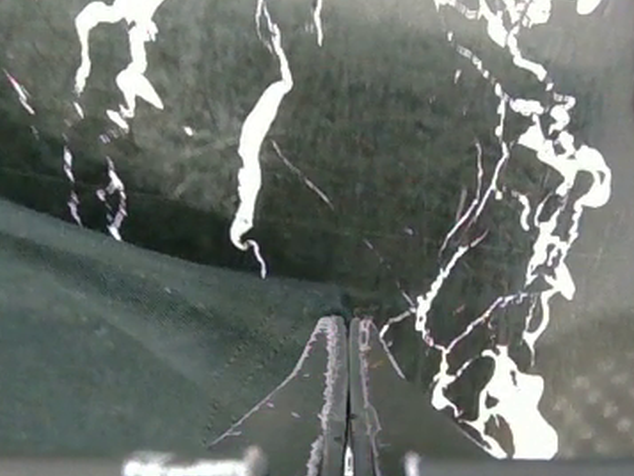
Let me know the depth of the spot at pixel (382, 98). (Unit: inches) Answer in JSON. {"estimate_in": 7.9}
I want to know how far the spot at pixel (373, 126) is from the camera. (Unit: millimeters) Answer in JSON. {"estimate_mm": 202}
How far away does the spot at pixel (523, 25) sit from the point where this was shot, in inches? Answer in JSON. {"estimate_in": 7.9}
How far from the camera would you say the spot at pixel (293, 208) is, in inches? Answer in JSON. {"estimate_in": 8.0}
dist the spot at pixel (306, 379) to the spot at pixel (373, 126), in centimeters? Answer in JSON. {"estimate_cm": 10.9}
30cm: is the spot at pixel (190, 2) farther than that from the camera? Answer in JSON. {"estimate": false}
